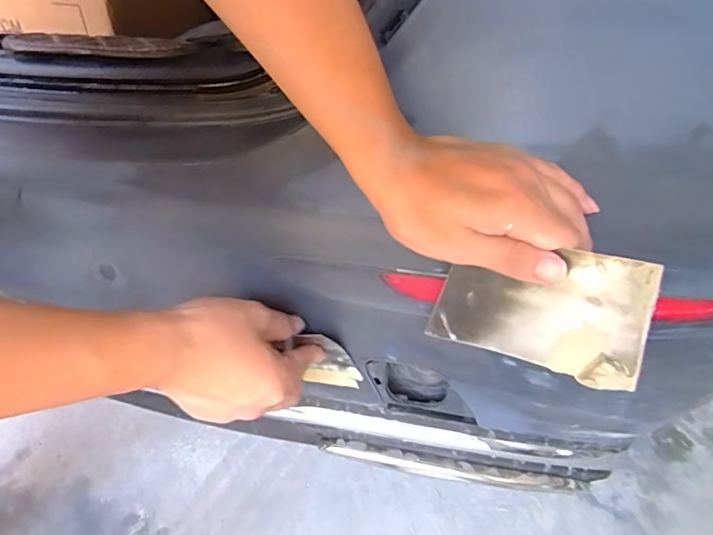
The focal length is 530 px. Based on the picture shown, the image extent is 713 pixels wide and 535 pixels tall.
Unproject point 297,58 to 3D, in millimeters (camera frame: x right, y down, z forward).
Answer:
(-30, -107, 270)

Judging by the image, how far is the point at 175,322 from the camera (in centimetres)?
31.0

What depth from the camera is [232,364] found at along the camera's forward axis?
0.326m

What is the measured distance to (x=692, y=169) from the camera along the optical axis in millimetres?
350

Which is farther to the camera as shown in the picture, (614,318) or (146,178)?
(146,178)

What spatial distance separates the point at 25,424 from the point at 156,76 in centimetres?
78.1

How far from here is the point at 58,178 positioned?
0.426 metres

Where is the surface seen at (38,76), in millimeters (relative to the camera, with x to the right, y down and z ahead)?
(-300, -180, 497)

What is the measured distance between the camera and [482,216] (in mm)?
296

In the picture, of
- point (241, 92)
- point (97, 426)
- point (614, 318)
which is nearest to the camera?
point (614, 318)

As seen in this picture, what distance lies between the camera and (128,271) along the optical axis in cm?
44.3

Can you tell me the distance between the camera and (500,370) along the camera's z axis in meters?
0.416

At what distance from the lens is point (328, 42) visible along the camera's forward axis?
0.267m

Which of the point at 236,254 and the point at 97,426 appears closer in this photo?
the point at 236,254

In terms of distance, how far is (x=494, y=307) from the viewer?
1.087 ft

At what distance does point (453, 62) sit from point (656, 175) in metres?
0.154

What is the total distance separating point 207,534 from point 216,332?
24.07 inches

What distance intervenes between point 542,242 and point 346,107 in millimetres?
134

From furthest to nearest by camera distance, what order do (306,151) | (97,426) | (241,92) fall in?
(97,426)
(241,92)
(306,151)

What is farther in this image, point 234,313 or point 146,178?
point 146,178

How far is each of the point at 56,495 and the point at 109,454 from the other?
9.3cm

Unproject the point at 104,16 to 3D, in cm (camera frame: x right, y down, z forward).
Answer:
(-29.2, -29.2, 61.3)

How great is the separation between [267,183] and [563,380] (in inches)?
10.78
